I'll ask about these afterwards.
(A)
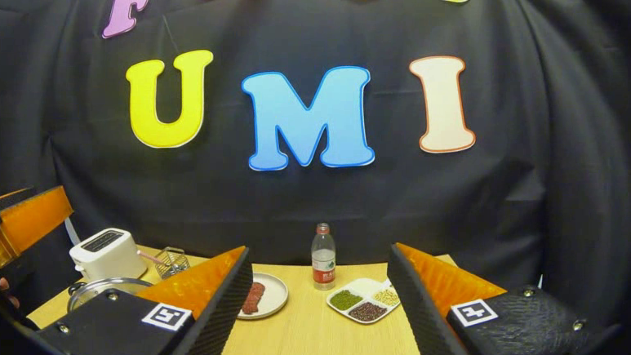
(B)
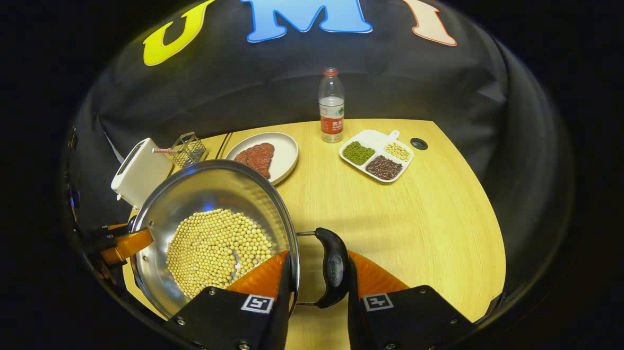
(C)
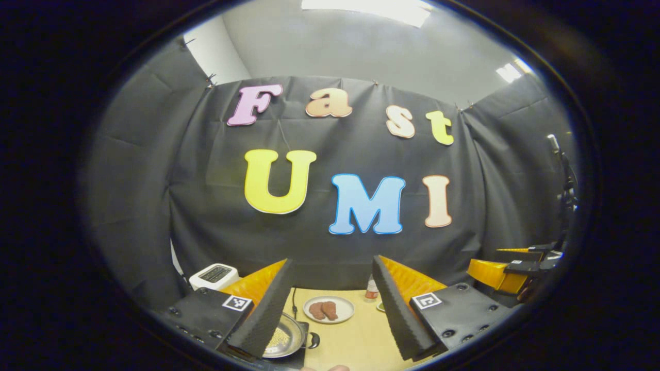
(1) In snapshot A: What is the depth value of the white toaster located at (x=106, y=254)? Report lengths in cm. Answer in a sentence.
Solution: It's roughly 49.2 cm from the lens.
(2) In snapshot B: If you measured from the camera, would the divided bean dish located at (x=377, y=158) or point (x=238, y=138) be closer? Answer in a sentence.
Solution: The divided bean dish located at (x=377, y=158) is nearer the lens.
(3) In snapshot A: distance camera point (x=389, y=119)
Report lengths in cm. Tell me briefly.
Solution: Close to 67.0 cm.
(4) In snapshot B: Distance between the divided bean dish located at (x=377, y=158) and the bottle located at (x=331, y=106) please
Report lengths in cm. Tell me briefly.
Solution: Looks like 17.4 cm.
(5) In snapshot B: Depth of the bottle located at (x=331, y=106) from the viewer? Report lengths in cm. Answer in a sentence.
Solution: I'd say 36.5 cm.
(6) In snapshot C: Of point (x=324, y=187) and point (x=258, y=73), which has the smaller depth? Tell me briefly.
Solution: point (x=324, y=187)
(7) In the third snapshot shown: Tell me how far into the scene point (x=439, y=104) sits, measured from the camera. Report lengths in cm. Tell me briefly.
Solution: Roughly 85.4 cm.
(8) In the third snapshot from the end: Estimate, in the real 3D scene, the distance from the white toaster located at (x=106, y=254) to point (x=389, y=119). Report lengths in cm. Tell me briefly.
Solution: About 86.5 cm.
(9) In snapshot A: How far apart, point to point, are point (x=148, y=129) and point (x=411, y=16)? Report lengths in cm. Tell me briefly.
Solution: Best guess: 90.4 cm.
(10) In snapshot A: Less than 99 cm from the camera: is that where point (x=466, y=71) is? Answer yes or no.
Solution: Yes
